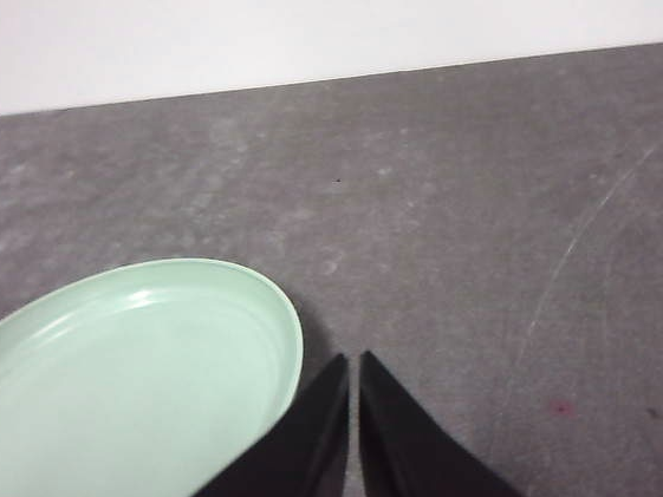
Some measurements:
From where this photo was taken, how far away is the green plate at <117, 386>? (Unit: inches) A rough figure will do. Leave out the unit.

12

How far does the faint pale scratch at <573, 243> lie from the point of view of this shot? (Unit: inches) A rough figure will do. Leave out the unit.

13

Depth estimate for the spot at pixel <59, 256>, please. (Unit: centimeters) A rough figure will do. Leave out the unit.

43

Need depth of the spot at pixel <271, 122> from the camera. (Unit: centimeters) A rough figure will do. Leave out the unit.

61

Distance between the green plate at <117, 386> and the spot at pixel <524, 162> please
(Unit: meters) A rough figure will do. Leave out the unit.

0.35

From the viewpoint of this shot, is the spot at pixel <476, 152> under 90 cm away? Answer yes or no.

yes

